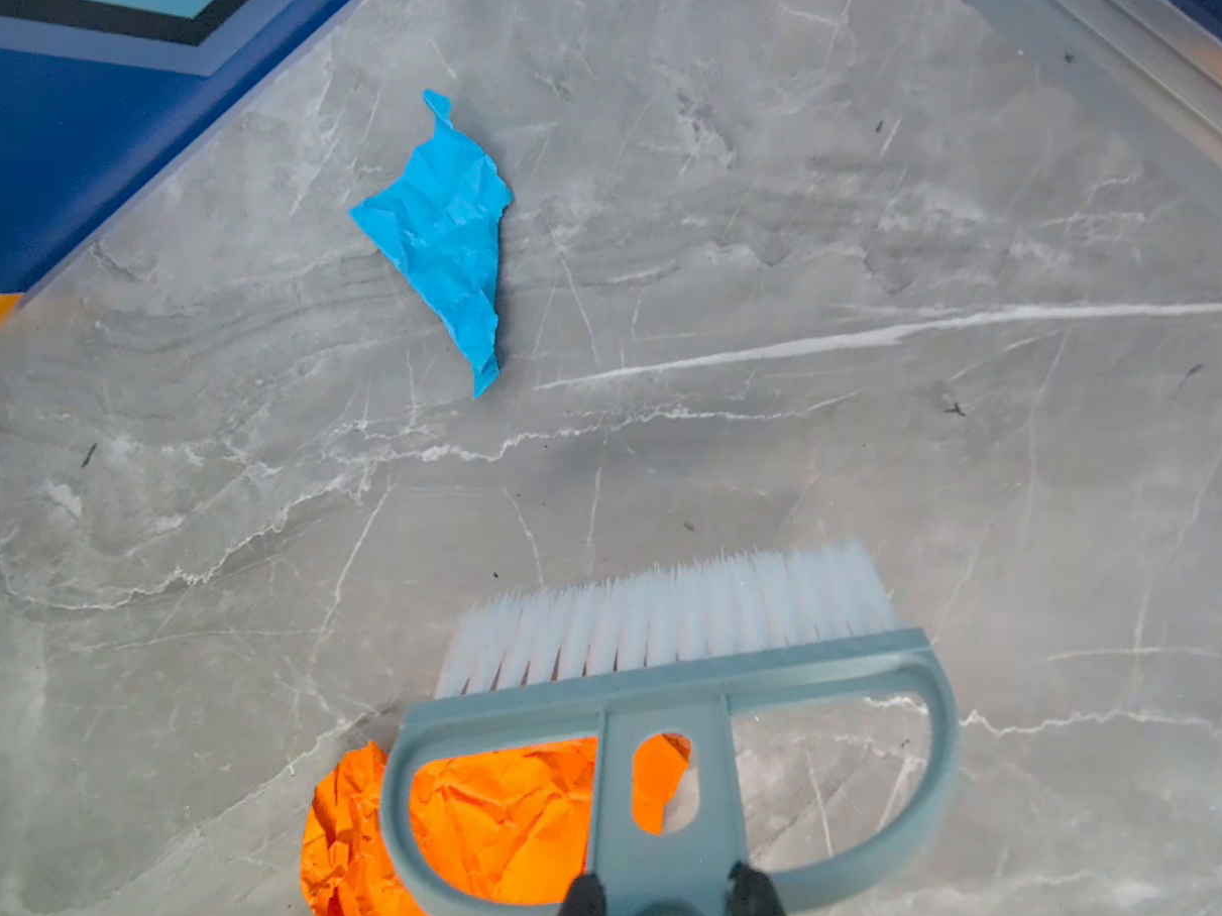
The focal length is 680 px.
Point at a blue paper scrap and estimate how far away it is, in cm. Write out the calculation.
Pixel: (426, 222)
Endpoints: (405, 276), (507, 206)
Span in the image = √((507 − 405)² + (276 − 206)²) = 124 px
Physical span ≈ 4.5 cm
Distance = focal length × physical span / span in the image = 680 × 4.5 / 124 = 24.7 cm
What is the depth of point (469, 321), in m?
0.242
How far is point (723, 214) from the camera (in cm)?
23.8
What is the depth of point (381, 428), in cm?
25.4
